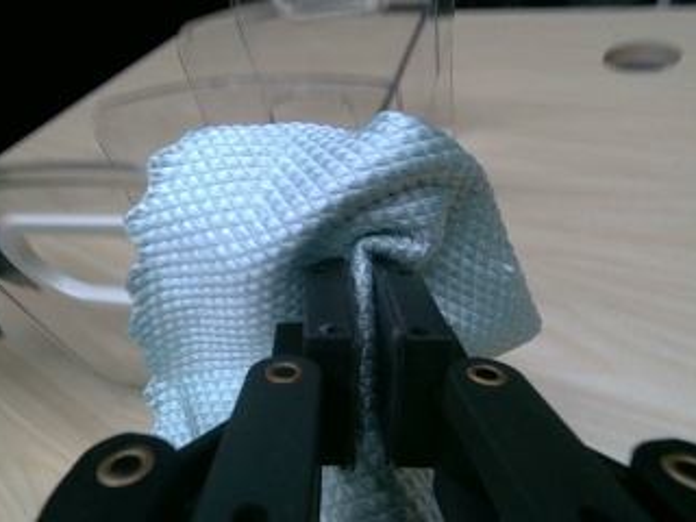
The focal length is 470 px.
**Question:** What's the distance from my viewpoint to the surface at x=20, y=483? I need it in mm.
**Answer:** 219 mm

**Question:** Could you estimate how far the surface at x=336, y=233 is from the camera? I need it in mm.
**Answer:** 96 mm

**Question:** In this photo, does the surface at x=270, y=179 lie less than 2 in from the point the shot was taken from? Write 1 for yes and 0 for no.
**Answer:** 0

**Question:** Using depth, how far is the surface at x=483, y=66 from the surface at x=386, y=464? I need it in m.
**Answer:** 0.40 m

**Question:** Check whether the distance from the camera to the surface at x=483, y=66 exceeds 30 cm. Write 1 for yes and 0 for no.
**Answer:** 1

